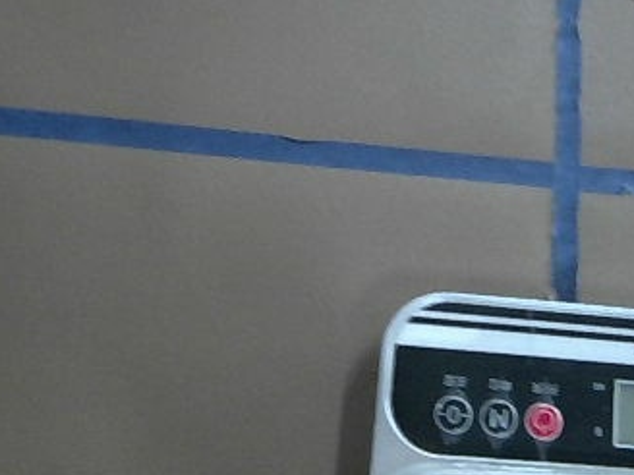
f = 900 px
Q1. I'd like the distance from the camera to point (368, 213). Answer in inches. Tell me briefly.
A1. From where the picture was taken, point (368, 213) is about 12.3 in away.

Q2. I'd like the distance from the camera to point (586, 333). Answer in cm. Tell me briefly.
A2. Point (586, 333) sits 28.8 cm from the camera.

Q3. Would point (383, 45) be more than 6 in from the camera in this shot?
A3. Yep.

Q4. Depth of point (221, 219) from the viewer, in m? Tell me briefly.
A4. From where the picture was taken, point (221, 219) is about 0.306 m away.

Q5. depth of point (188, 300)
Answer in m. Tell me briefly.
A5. Point (188, 300) is at a depth of 0.299 m.

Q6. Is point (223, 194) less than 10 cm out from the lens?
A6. Nope.

